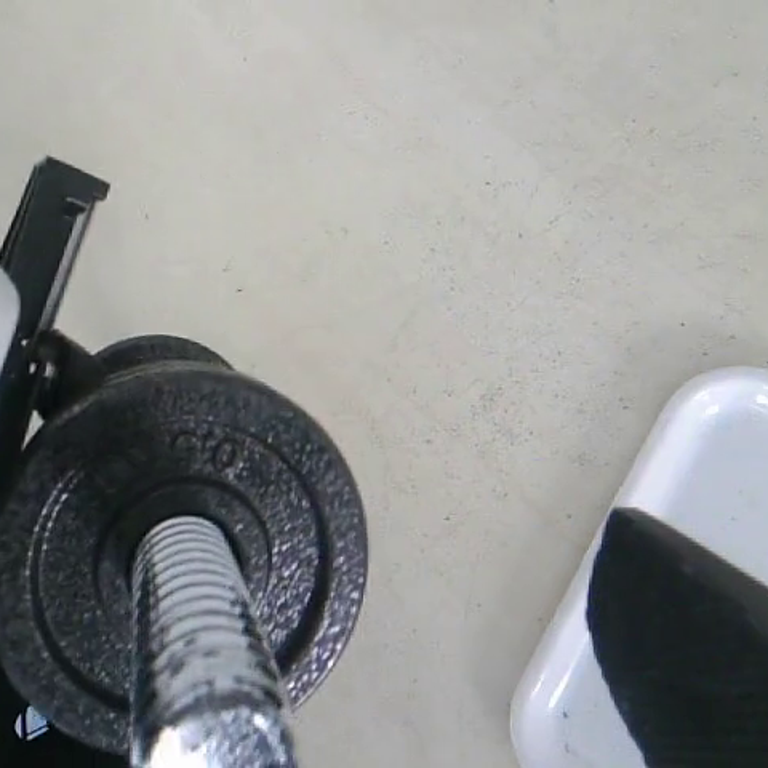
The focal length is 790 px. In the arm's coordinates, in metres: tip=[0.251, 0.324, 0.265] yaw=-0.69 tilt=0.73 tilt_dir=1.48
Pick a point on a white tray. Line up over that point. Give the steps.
White tray: pixel (709, 472)
Spot straight below the gripper: (366, 555)
Offset right in the picture: about 0.073 m
Offset up in the picture: about 0.032 m
Picture right, in the arm's axes = (cos(yaw), sin(yaw)) = (cos(-0.69), sin(-0.69)) = (0.771, -0.637)
Picture up, in the arm's axes = (-sin(yaw), cos(yaw)) = (0.637, 0.771)
Move = offset right * picture right + offset up * picture up = 0.073 * (0.771, -0.637) + 0.032 * (0.637, 0.771) = (0.077, -0.022) m
Goal = tip + move = (0.251, 0.324) + (0.077, -0.022) = (0.328, 0.302) m
Length of the move = sqrt(0.077^2 + (-0.022)^2) = 0.080 m
Lined up before the move (within 0.02 m)? 0.080 >= 0.02, so no
